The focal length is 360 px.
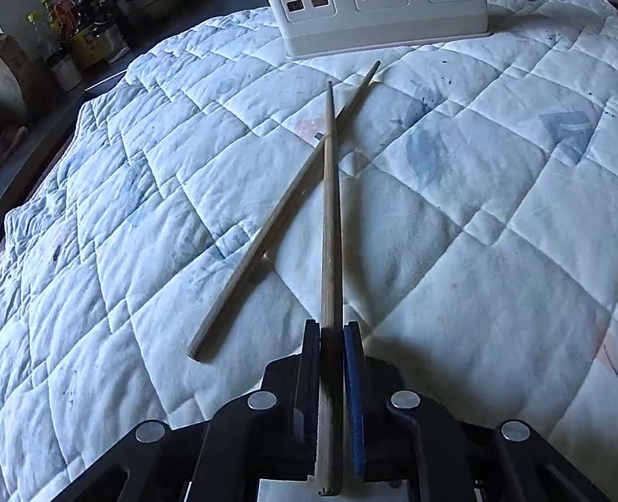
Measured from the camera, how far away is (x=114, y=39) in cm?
64.8

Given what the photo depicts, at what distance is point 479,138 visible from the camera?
0.179m

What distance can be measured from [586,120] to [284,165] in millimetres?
195

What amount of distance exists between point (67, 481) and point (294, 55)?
0.361 metres

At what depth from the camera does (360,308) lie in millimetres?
142

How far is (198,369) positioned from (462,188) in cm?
14.8

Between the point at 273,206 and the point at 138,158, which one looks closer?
the point at 273,206

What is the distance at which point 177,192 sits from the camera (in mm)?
224

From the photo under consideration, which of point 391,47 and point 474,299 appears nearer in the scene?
point 474,299

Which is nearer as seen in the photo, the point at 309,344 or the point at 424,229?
the point at 309,344

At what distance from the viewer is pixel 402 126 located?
0.199m

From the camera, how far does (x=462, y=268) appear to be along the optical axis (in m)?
0.139

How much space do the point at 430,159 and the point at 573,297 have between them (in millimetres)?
101

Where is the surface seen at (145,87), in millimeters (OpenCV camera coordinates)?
(-209, -203, 387)

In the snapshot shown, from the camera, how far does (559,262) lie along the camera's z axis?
12.5cm

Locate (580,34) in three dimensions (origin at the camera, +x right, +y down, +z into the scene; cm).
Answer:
(25.7, -20.7, 22.2)

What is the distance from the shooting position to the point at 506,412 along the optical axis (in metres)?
0.102

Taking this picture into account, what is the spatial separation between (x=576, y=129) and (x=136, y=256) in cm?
27.6

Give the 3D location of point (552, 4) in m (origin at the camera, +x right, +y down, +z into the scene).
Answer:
(0.278, -0.285, 0.270)

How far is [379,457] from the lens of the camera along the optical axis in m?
0.064

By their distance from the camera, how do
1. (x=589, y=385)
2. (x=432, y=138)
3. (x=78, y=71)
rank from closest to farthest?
(x=589, y=385) → (x=432, y=138) → (x=78, y=71)

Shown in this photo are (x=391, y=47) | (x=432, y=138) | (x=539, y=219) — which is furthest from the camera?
(x=391, y=47)

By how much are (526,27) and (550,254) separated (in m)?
0.263
